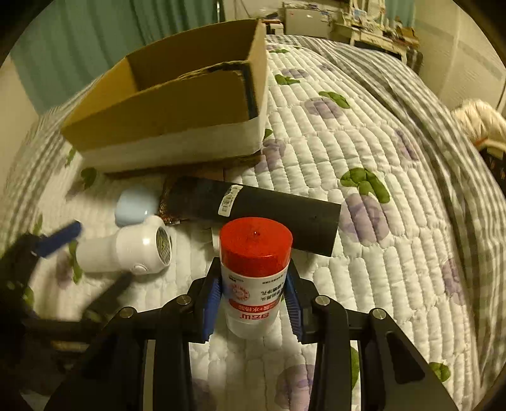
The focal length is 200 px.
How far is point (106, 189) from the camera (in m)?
0.196
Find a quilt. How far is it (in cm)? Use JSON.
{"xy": [110, 292], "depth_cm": 9.8}
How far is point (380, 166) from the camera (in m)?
0.151
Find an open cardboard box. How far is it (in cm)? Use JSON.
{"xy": [177, 94], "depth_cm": 10.8}
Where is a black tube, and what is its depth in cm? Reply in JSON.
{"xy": [253, 211], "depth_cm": 14.0}
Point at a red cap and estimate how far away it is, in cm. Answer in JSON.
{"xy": [254, 275], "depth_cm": 8.3}
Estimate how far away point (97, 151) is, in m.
0.151
